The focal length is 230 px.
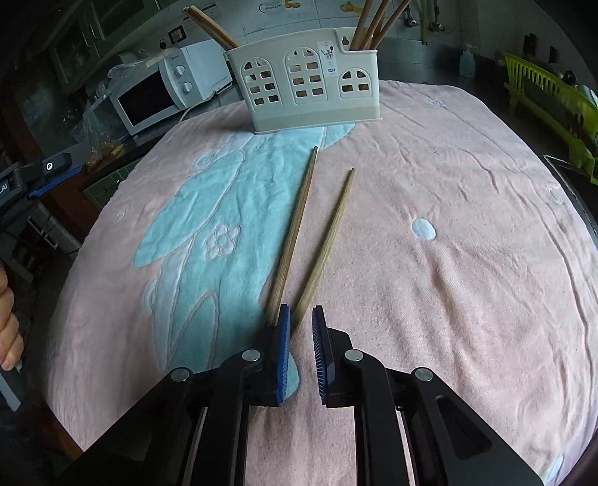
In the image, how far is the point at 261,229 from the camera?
0.637 ft

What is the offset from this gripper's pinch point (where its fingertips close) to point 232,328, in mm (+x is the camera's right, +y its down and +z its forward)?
(-47, 15, 20)

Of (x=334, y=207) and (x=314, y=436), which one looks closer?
(x=314, y=436)

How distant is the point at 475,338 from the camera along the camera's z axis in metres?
0.106

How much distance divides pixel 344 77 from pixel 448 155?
16.2cm

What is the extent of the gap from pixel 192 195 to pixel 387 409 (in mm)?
278

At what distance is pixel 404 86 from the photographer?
364mm

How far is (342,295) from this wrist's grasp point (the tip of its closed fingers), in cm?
3.4

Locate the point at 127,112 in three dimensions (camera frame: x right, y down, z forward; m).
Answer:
(-0.722, -0.602, 0.629)

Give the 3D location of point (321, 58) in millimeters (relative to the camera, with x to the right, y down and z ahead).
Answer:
(29, -241, 205)

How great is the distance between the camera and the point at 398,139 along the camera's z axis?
235mm

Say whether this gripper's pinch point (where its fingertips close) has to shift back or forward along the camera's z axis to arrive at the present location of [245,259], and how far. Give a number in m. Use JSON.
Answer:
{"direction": "forward", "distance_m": 0.051}

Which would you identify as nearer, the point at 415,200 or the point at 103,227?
the point at 415,200

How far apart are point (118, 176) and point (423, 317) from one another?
107.3cm

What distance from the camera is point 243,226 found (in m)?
0.202

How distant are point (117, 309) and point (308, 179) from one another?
0.237m

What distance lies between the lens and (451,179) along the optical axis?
0.599ft

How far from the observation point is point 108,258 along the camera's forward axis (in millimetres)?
231

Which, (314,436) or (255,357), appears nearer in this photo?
(255,357)

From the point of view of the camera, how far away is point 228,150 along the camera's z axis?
30.3 centimetres

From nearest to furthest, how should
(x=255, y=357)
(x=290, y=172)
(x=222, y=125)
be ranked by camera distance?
(x=255, y=357) < (x=290, y=172) < (x=222, y=125)

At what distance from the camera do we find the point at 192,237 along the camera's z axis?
21.1 centimetres

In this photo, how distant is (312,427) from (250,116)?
462 millimetres

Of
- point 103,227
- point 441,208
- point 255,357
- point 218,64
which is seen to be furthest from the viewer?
point 218,64

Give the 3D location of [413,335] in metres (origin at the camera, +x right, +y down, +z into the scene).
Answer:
(0.069, 0.049, 0.120)

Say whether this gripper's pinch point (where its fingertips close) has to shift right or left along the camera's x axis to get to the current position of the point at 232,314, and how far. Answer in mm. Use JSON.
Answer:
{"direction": "left", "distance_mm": 48}

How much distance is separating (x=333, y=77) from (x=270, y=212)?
0.202 meters
